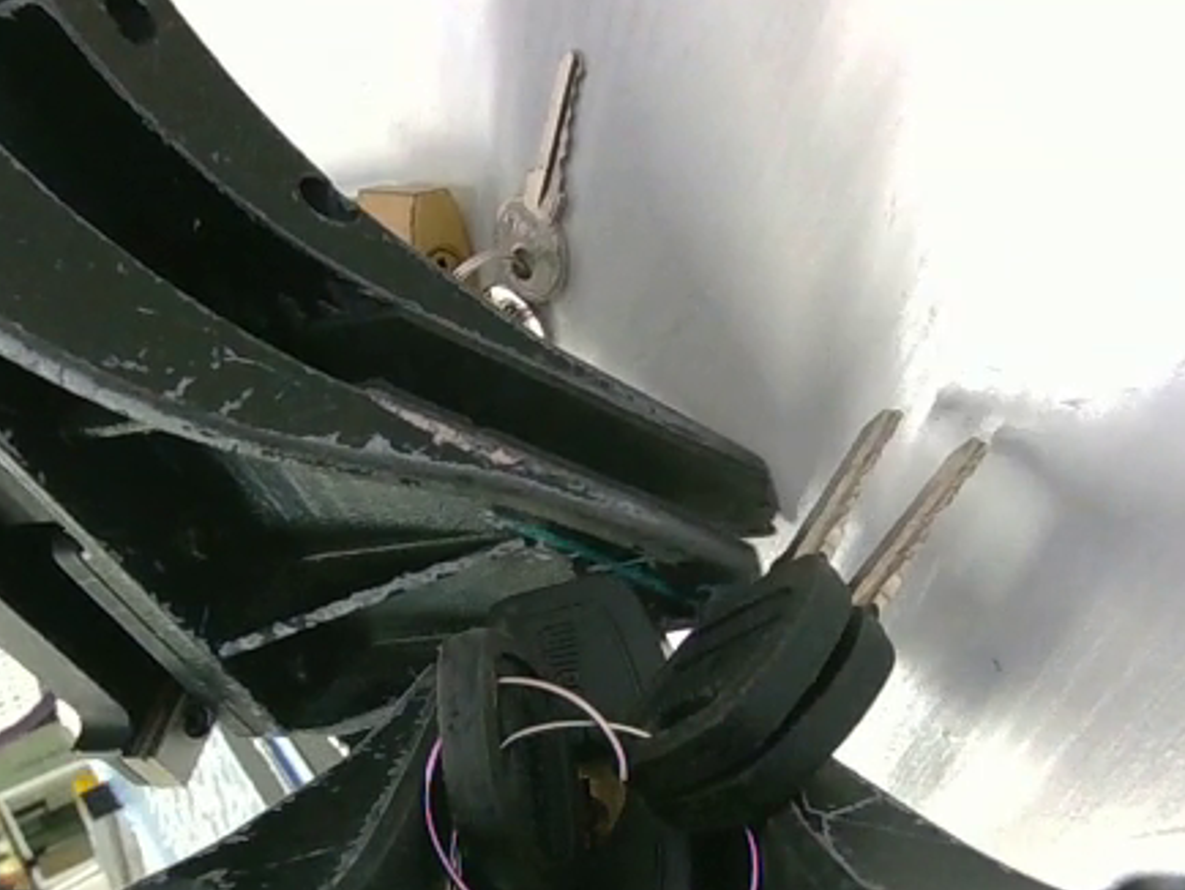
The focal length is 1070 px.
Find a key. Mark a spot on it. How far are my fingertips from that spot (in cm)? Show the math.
Where the fingertips would meet: at (598, 686), depth ~ 14.9 cm
Key: at (754, 705), depth ~ 9.9 cm
Forward = object depth - fingertip depth = 9.9 - 14.9 = -5.0 cm
Right of the fingertips ~ 1.5 cm
Down from the fingertips ~ -0.4 cm
Total distance = sqrt(forward**2 + right**2 + down**2) = sqrt((-5.0)**2 + 1.5**2 + (-0.4)**2) = 5.2 cm
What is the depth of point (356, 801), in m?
0.095
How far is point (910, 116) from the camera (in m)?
0.128
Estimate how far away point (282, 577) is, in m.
0.159
